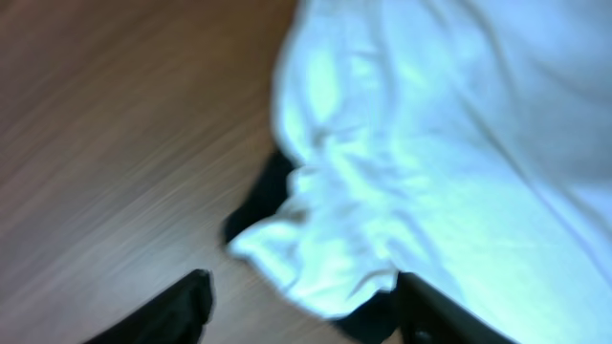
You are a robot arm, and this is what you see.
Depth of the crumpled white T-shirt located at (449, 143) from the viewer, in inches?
About 8.7 inches.
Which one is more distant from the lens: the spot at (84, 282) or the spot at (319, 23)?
The spot at (84, 282).
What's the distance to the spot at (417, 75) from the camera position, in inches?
About 8.8 inches.
